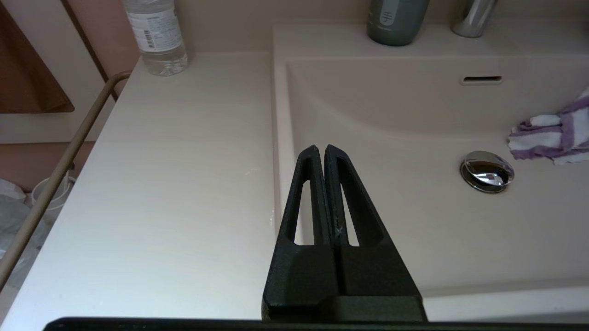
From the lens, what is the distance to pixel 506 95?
1.504ft

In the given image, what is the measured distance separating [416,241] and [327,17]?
36.7cm

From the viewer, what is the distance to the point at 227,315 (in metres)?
0.249

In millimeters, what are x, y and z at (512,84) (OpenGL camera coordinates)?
(334, 132, -448)

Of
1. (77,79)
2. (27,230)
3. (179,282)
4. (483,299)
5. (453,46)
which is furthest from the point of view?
(77,79)

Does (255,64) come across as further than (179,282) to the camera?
Yes

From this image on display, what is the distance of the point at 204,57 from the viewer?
0.509 meters

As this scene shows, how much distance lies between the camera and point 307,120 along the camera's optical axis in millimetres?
433

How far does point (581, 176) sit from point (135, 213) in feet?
1.943

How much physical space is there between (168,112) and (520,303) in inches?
17.03

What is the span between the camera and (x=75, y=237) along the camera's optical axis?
295 mm

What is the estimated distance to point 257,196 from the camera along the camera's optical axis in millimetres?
332

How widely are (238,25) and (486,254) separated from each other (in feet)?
1.595

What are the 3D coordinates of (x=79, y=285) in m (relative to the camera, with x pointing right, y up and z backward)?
(-0.192, -0.103, -0.265)

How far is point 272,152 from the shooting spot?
1.180 ft

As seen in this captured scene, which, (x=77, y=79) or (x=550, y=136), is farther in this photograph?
(x=77, y=79)

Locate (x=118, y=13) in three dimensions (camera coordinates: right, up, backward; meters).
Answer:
(-0.278, 0.251, -0.469)

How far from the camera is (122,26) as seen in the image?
487mm

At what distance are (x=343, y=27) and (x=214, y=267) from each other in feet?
1.315

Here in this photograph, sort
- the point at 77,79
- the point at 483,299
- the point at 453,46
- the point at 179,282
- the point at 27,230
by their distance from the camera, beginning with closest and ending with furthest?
1. the point at 483,299
2. the point at 179,282
3. the point at 27,230
4. the point at 453,46
5. the point at 77,79

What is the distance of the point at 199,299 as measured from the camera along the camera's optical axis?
260 millimetres

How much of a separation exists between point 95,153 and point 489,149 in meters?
0.568

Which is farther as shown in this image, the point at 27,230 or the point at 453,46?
the point at 453,46
